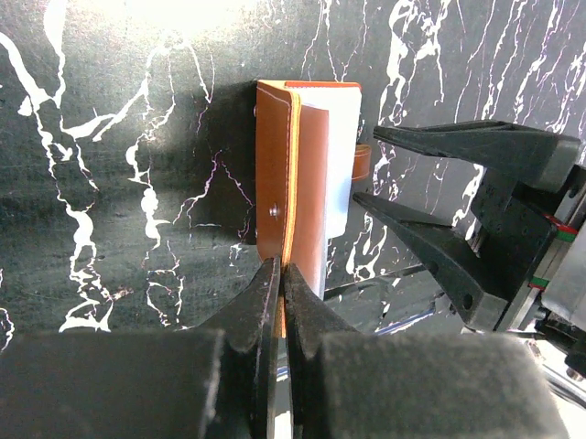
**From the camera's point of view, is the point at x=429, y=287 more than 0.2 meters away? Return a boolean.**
True

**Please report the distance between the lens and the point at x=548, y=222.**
0.15 meters.

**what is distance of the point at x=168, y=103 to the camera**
0.17 meters.

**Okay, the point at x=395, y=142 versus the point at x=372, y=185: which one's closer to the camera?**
The point at x=395, y=142.

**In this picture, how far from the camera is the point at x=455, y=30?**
0.26 meters.

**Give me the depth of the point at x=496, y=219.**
0.20 meters.

